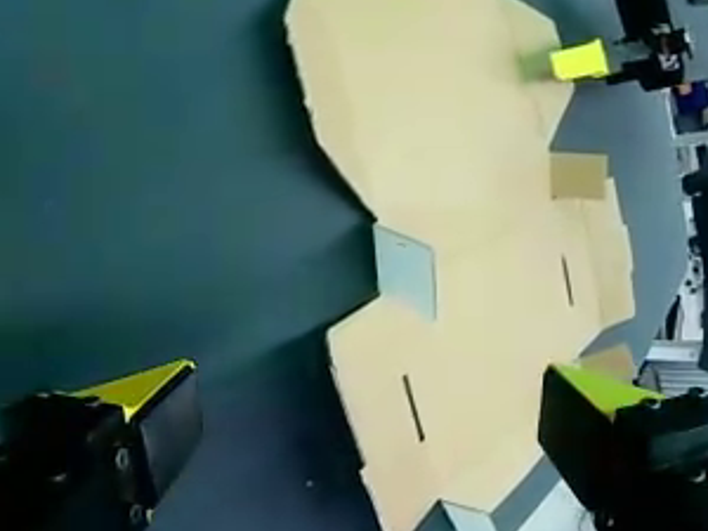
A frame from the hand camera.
1. The point at (x=286, y=164) — depth?
1) 21.6 cm
2) 38.4 cm
1
2. Is the point at (x=43, y=149) less than 30 cm from the camera?
1) No
2) Yes
2
3. Find the depth of the point at (x=36, y=218).
1) 14.9 cm
2) 21.7 cm
3) 31.7 cm
1
4. Can you tell how far the point at (x=116, y=364) is from the camera?
1) 16.9 cm
2) 11.7 cm
1
5. Depth of the point at (x=461, y=459) from the viewer?
1) 191.7 cm
2) 102.2 cm
3) 54.5 cm
4) 29.1 cm
4
6. Tell me which of the point at (x=487, y=423) and the point at (x=569, y=133) is more distant from the lens.
1) the point at (x=569, y=133)
2) the point at (x=487, y=423)
1
7. Can you estimate how far the point at (x=116, y=364) is from the point at (x=43, y=149)?
1) 4.8 cm
2) 8.2 cm
2
